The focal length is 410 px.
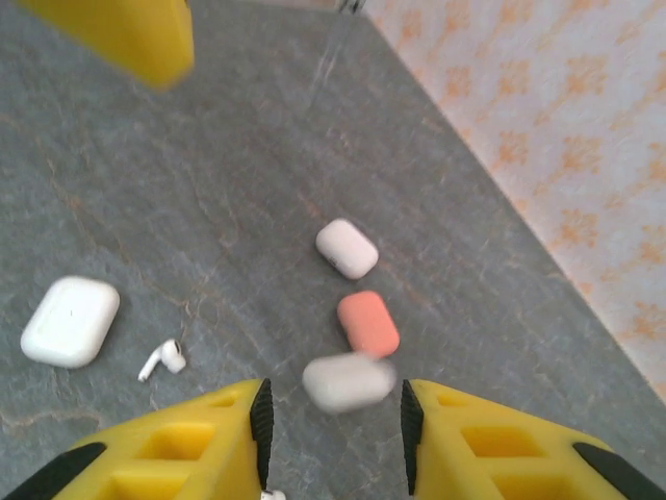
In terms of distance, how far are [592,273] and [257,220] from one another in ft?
1.436

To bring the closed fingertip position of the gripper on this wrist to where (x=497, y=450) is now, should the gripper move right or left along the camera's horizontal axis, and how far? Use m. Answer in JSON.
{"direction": "right", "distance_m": 0.028}

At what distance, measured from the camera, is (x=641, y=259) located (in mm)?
481

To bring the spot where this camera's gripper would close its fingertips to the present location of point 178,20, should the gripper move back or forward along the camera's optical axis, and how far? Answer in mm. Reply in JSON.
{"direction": "forward", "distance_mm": 27}

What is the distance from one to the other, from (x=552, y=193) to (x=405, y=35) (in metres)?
0.372

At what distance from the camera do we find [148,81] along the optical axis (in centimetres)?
11.8

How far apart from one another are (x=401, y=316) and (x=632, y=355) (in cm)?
33.5

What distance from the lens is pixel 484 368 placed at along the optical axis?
15.52 inches

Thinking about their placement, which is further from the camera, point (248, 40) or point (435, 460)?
point (248, 40)

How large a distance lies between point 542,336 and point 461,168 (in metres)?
0.249

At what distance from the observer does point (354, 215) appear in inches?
17.30

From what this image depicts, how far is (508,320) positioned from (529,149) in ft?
0.856

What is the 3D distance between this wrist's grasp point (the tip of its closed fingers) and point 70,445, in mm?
235

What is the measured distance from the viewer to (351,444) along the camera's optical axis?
1.005 ft

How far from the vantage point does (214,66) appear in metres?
0.487

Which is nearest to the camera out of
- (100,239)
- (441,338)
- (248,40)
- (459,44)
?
(100,239)

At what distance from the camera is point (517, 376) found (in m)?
0.405

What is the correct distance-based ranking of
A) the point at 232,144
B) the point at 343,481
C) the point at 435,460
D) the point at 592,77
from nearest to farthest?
the point at 435,460, the point at 343,481, the point at 232,144, the point at 592,77

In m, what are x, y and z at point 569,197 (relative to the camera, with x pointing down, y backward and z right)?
(-0.065, -0.534, 0.307)

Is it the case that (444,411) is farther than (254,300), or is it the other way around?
(254,300)

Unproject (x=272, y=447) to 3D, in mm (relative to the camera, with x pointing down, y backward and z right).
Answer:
(141, -284, -46)

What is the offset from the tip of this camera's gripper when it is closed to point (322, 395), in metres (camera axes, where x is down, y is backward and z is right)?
(0.062, -0.172, -0.010)

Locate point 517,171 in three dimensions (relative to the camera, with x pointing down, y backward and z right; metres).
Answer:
(-0.108, -0.583, 0.260)

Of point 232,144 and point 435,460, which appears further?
point 232,144

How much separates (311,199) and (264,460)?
35.5cm

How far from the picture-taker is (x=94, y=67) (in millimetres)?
413

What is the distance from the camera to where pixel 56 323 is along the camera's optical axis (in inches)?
10.15
